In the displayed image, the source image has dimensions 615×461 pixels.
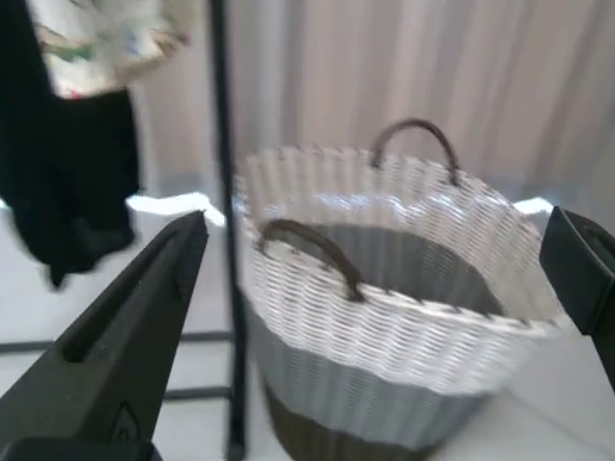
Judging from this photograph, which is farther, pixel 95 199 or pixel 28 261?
pixel 28 261

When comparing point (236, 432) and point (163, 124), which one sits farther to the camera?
point (163, 124)

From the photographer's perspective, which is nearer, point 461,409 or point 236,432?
point 461,409

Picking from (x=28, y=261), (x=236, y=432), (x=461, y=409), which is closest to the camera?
(x=461, y=409)

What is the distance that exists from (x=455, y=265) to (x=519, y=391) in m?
0.372

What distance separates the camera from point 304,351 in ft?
1.939

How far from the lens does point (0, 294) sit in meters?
1.032

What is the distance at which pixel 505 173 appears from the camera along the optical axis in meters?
1.300

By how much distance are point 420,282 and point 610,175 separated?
71.7 cm

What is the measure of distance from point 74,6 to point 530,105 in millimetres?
1071

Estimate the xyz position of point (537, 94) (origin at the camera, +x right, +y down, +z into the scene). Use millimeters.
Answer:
(601, -356, 1138)

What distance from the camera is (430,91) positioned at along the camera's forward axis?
3.680 ft

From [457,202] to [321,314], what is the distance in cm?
31.0

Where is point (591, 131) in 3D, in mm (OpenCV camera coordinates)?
(797, -279, 1205)

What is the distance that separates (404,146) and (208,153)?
534mm

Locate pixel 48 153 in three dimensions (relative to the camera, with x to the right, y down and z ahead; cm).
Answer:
(-34.6, -10.3, 63.0)

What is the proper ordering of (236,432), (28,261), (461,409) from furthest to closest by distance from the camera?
(28,261) > (236,432) > (461,409)

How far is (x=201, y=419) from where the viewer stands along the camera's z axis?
2.771 feet

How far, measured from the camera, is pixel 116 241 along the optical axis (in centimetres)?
77.7

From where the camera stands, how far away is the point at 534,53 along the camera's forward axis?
106.4 centimetres

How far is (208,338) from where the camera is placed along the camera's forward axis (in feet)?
3.228

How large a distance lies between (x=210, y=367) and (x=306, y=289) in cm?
49.6

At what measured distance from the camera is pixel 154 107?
3.859 feet
